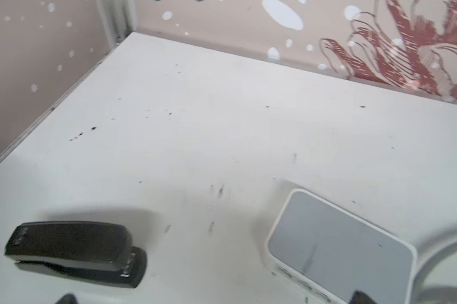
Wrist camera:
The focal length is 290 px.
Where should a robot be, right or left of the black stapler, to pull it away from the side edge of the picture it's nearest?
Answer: Right
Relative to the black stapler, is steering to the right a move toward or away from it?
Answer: Away from
